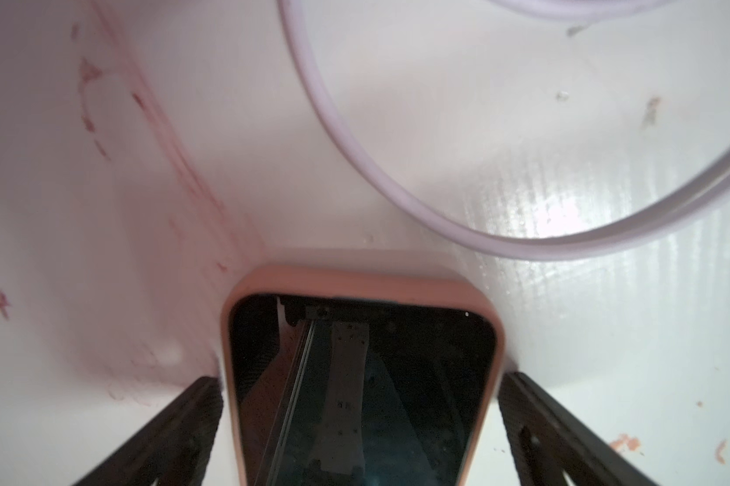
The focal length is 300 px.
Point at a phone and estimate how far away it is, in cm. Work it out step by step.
Position in the image: (365, 361)
Edge pixels: (226, 375), (500, 375)
Apparent size = 500 - 226 = 274 px
True size ≈ 8.0 cm
Distance = focal length · true size / apparent size = 300 · 8.0 / 274 = 8.8 cm
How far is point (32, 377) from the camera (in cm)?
10.3
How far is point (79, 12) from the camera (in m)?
0.064
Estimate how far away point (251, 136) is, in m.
0.072
